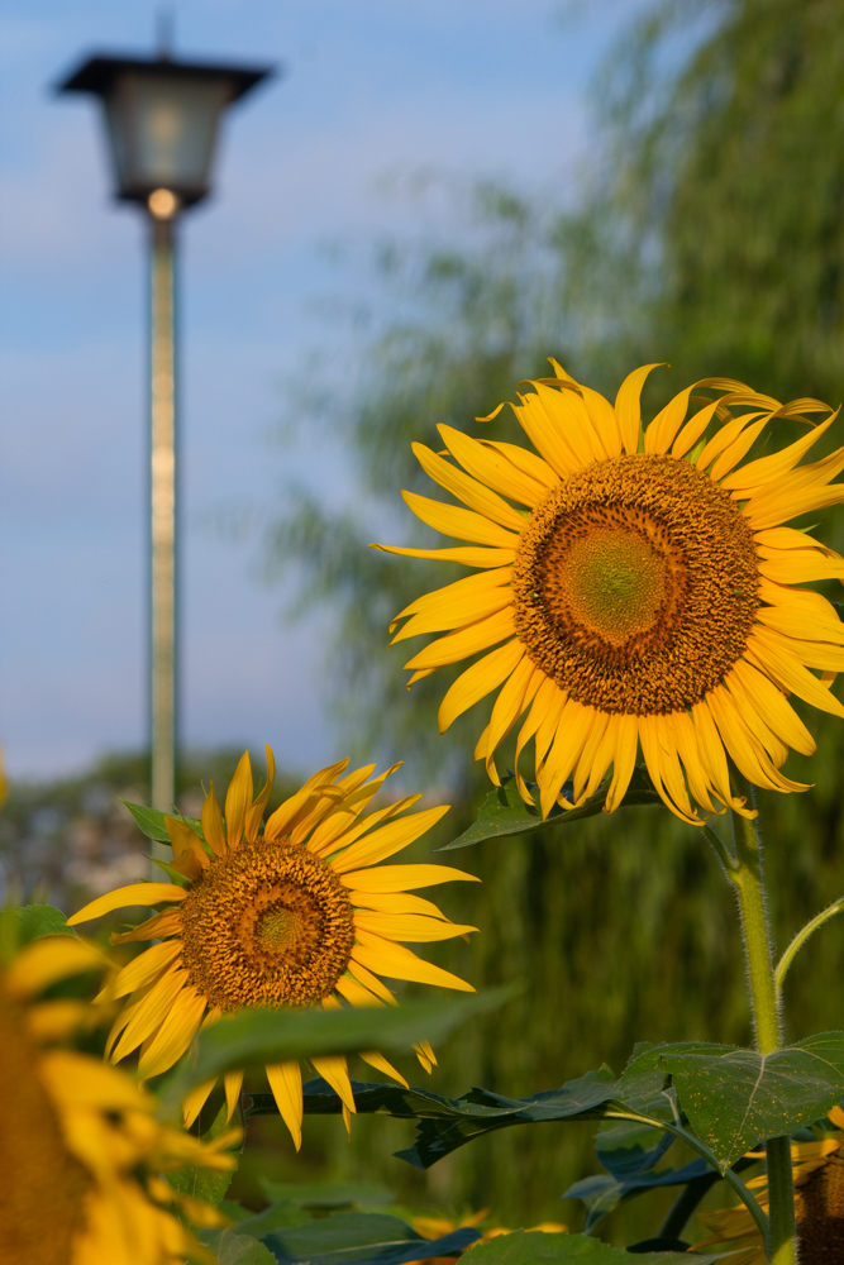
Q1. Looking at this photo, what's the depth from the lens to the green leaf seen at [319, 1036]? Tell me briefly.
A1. 98.0 cm or so.

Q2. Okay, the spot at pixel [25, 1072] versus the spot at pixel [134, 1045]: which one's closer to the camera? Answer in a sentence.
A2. The spot at pixel [25, 1072] sits closer.

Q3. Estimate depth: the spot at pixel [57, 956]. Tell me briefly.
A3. Somewhere near 102.5 cm.

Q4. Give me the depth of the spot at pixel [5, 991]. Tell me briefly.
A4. 102.5 cm or so.

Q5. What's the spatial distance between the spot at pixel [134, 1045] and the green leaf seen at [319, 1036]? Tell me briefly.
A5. Around 51.4 cm, point to point.

